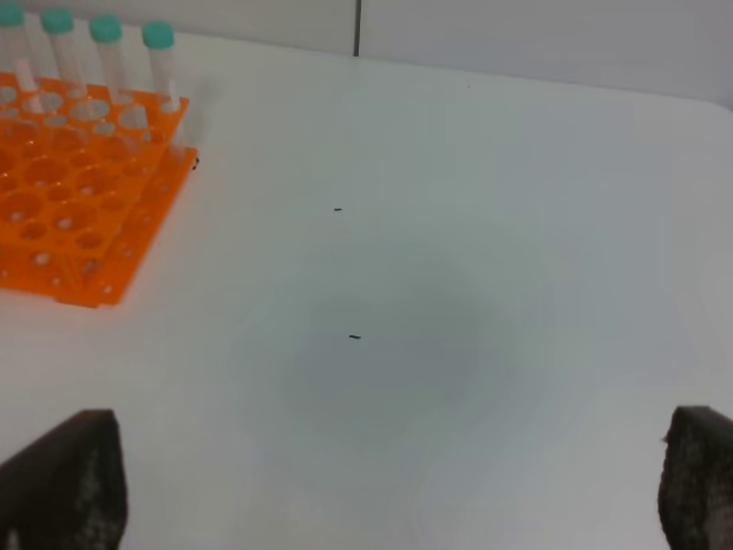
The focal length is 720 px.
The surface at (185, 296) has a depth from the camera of 0.49 m.
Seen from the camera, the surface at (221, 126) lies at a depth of 0.62 m.
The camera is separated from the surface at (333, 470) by 0.41 m.
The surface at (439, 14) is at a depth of 0.67 m.
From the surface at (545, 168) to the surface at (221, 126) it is 0.28 m.
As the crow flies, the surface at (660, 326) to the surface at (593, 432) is 0.11 m.
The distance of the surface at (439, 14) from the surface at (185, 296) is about 0.36 m.
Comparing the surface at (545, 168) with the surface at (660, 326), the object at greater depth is the surface at (545, 168).
